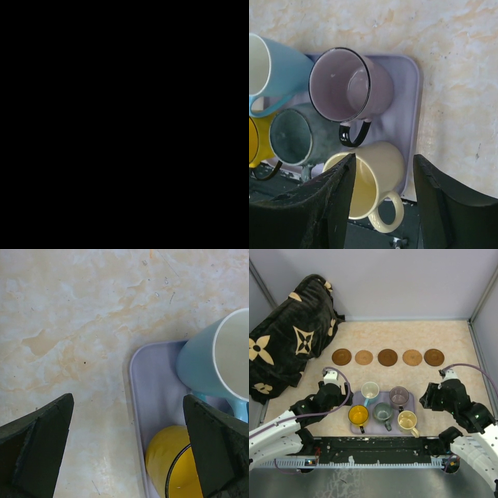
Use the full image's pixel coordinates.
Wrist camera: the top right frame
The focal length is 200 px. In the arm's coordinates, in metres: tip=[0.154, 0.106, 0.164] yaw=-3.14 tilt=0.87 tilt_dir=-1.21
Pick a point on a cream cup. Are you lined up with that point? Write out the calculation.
Cream cup: pixel (379, 171)
Going straight down, the gripper lands at: (427, 132)
Offset right in the image ≈ -0.037 m
Offset up in the image ≈ -0.038 m
Image right, in the arm's axes = (cos(yaw), sin(yaw)) = (cos(-3.14), sin(-3.14)) = (-1.000, -0.002)
Image up, in the arm's axes = (-sin(yaw), cos(yaw)) = (0.002, -1.000)
Move = offset right * image right + offset up * image up = -0.037 * (-1.000, -0.002) + (-0.038) * (0.002, -1.000) = (0.037, 0.038) m
Goal = tip + move = (0.154, 0.106) + (0.037, 0.038) = (0.191, 0.144) m
Distance to move = sqrt(0.037^2 + 0.038^2) = 0.053 m
Lined up (within 0.02 m)? 0.053 >= 0.02, so no
